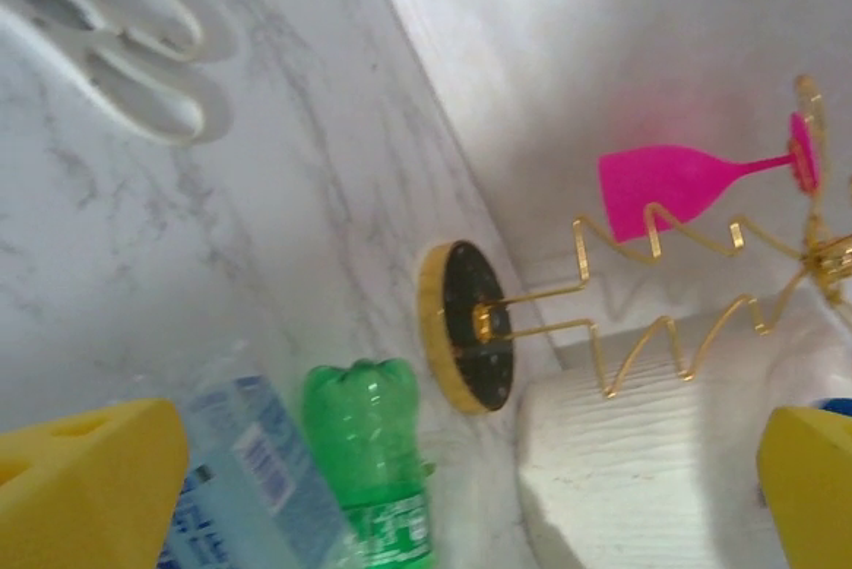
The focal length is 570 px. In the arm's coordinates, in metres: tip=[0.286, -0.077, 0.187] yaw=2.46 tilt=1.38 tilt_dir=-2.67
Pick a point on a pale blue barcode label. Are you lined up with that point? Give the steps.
Pale blue barcode label: pixel (255, 451)
Going straight down, the gripper lands: left of the picture
Error right in the picture ~ 0.068 m
Error up in the picture ~ 0.027 m
Picture right, in the arm's axes = (cos(yaw), sin(yaw)) = (cos(2.46), sin(2.46)) = (-0.777, 0.630)
Picture up, in the arm's axes = (-sin(yaw), cos(yaw)) = (-0.630, -0.777)
Move = error right * picture right + error up * picture up = 0.068 * (-0.777, 0.630) + 0.027 * (-0.630, -0.777) = (-0.070, 0.022) m
Target = tip + move = (0.286, -0.077) + (-0.070, 0.022) = (0.216, -0.055) m
Distance to move = sqrt((-0.070)**2 + 0.022**2) = 0.073 m
Lined up (within 0.02 m)? 0.073 >= 0.02, so no
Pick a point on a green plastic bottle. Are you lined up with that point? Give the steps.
Green plastic bottle: pixel (358, 410)
Going straight down, the gripper lands: left of the picture
Error right in the picture ~ 0.144 m
Error up in the picture ~ 0.068 m
Picture right, in the arm's axes = (cos(yaw), sin(yaw)) = (cos(2.46), sin(2.46)) = (-0.777, 0.630)
Picture up, in the arm's axes = (-sin(yaw), cos(yaw)) = (-0.630, -0.777)
Move = error right * picture right + error up * picture up = 0.144 * (-0.777, 0.630) + 0.068 * (-0.630, -0.777) = (-0.155, 0.038) m
Target = tip + move = (0.286, -0.077) + (-0.155, 0.038) = (0.131, -0.039) m
Distance to move = sqrt((-0.155)**2 + 0.038**2) = 0.160 m
Lined up (within 0.02 m)? 0.160 >= 0.02, so no
